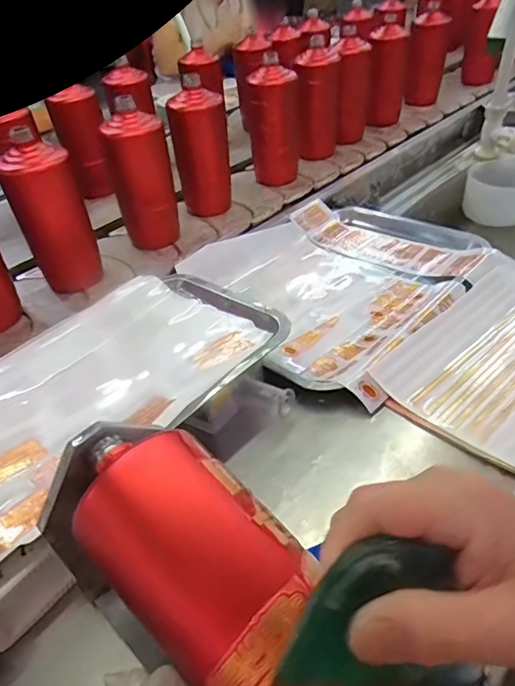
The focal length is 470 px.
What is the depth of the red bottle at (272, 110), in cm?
79.6
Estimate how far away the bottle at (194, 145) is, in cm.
72.5
